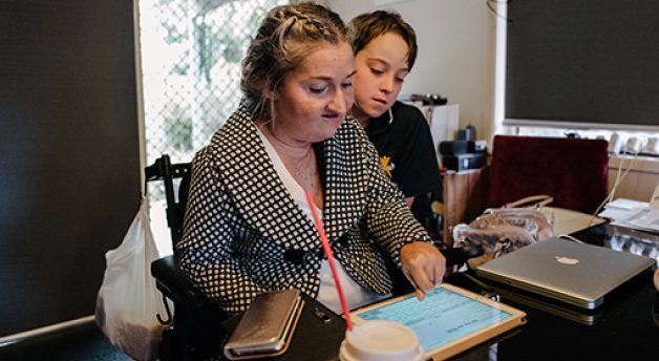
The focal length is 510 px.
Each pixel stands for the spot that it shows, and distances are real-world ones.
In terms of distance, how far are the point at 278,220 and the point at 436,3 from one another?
226cm

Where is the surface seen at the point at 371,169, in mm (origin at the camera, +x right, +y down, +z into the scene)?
(90, -23, 1090)

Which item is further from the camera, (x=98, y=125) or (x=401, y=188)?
(x=98, y=125)

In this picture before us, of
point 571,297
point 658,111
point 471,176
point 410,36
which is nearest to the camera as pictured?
point 571,297

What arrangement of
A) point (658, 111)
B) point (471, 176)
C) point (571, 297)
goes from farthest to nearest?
1. point (471, 176)
2. point (658, 111)
3. point (571, 297)

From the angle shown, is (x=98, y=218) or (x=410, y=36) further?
(x=98, y=218)

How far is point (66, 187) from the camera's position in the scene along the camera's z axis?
233 cm

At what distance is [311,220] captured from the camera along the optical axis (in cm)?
97

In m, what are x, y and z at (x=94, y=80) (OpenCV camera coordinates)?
(-1.07, -0.46, 2.35)

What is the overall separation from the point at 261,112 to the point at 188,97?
190 cm

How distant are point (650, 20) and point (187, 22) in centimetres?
217

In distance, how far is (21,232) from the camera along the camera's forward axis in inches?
88.9

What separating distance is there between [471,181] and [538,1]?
90 centimetres

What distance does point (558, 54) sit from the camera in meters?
2.37

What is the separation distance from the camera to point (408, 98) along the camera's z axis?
113 inches

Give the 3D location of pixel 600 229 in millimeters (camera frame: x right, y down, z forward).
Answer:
(740, 133, 1401)

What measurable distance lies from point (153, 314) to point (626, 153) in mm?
2051

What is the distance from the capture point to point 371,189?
108 cm

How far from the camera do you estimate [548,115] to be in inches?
97.6

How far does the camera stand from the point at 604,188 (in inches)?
85.4

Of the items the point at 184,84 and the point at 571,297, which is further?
the point at 184,84

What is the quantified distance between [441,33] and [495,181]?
908 mm

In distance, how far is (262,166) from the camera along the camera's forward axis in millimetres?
970
